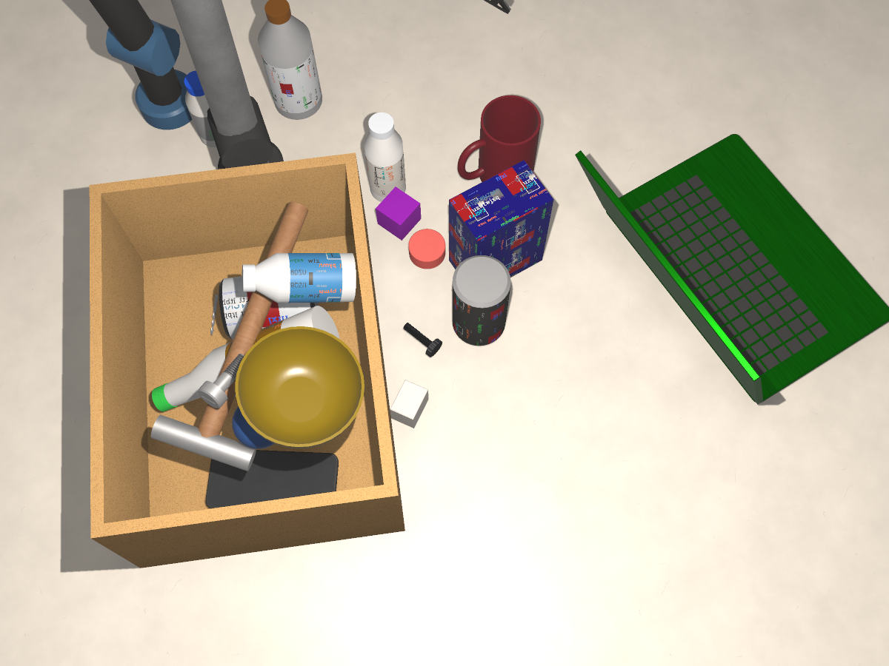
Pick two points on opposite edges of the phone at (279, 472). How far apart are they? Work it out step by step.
Real span ≈ 14.9 cm
Edges: (208, 482), (337, 465)
Span in the image = √((337 − 208)² + (482 − 465)²) = 130 px
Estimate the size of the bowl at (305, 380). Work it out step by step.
Real span ≈ 13.0 cm
Edges: (255, 431), (343, 343)
Span in the image = √((343 − 255)² + (431 − 343)²) = 124 px
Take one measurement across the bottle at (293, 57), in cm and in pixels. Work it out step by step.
Real span ≈ 6.4 cm
Edges: (263, 65), (313, 52)
Span in the image = √((313 − 263)² + (65 − 52)²) = 52 px
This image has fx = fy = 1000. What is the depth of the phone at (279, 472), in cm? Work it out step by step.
Distance from the camera = focal length × real span ÷ span in the image = 1000 × 14.9 ÷ 130 = 114.6 cm
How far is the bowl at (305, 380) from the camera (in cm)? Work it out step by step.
Distance from the camera = focal length × real span ÷ span in the image = 1000 × 13.0 ÷ 124 = 104.8 cm
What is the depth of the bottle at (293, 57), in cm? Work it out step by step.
Distance from the camera = focal length × real span ÷ span in the image = 1000 × 6.4 ÷ 52 = 123.1 cm
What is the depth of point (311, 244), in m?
1.28
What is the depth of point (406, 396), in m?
1.17
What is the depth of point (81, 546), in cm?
113.6
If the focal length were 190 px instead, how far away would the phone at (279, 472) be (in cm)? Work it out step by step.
Distance from the camera = focal length × real span ÷ span in the image = 190 × 14.9 ÷ 130 = 21.8 cm
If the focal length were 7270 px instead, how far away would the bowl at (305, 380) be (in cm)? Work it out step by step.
Distance from the camera = focal length × real span ÷ span in the image = 7270 × 13.0 ÷ 124 = 762.2 cm
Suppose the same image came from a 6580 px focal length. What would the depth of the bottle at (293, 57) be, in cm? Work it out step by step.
Distance from the camera = focal length × real span ÷ span in the image = 6580 × 6.4 ÷ 52 = 809.8 cm
